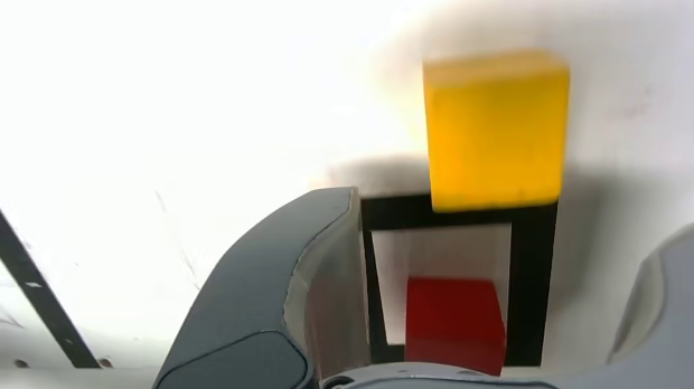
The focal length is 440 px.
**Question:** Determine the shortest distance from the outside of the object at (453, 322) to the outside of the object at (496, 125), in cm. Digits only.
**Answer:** 6

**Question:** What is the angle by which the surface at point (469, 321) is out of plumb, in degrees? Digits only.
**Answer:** 0

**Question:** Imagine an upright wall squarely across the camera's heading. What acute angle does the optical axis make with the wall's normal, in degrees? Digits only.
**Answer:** 62

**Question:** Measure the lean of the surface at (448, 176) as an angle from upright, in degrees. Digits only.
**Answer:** 89

